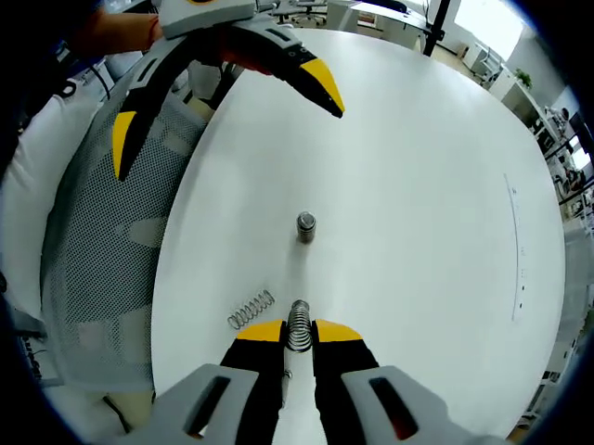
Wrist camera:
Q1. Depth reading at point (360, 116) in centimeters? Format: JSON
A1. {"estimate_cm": 24}

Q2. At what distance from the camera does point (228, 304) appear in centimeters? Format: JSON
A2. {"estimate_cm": 19}

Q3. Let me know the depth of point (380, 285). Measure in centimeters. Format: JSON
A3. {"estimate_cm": 19}

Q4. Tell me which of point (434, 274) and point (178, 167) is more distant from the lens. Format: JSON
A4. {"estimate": "point (178, 167)"}

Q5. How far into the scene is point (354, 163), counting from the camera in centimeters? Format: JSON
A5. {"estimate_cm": 22}

